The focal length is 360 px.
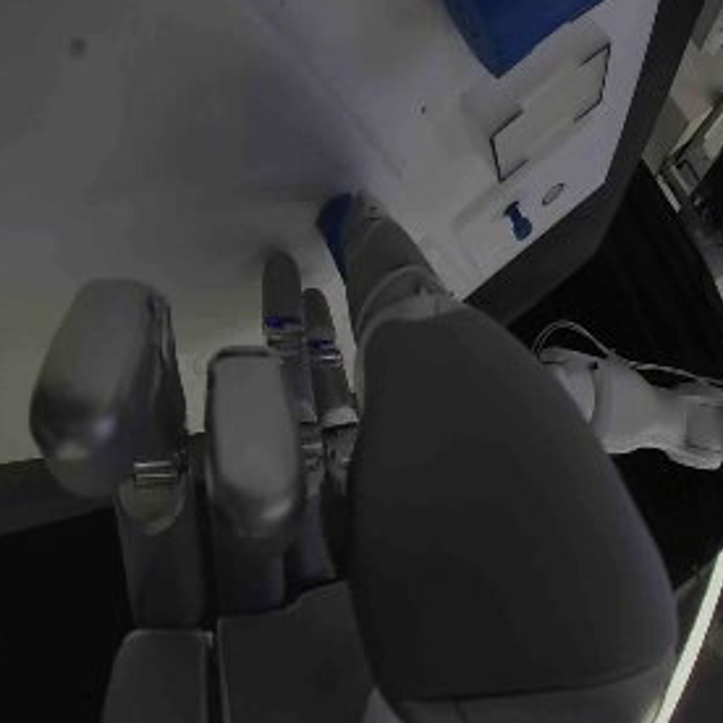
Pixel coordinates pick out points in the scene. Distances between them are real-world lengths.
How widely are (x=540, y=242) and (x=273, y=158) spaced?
0.331 m

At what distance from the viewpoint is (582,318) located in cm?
104.8

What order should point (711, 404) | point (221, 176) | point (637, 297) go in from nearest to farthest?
point (221, 176)
point (711, 404)
point (637, 297)

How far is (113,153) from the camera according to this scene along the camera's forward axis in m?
0.068

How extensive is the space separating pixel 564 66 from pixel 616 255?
4.136 ft

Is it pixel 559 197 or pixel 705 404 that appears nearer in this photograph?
pixel 559 197

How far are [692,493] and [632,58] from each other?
1445 mm

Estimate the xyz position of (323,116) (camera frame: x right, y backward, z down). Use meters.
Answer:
(-0.012, -0.095, -0.057)

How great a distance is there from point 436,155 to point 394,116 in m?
0.035

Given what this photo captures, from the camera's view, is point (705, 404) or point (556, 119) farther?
point (705, 404)

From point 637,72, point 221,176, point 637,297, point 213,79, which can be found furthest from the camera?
point 637,297

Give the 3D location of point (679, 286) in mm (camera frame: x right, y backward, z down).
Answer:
(1167, -964, -230)

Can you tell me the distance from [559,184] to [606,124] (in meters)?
0.053

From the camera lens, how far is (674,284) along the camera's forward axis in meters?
0.971

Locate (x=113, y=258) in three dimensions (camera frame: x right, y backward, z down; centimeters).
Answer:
(-7.4, -9.0, -2.4)

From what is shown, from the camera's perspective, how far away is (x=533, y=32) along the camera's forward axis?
0.234 ft

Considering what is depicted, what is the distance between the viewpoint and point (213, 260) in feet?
0.379

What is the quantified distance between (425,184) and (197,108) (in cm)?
12.0

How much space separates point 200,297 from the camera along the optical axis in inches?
4.99

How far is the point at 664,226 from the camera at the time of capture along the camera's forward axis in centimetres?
98.6

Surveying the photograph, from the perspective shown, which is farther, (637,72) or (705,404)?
(705,404)

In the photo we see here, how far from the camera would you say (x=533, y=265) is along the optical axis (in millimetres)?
402

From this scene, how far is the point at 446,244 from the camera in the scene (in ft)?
0.754
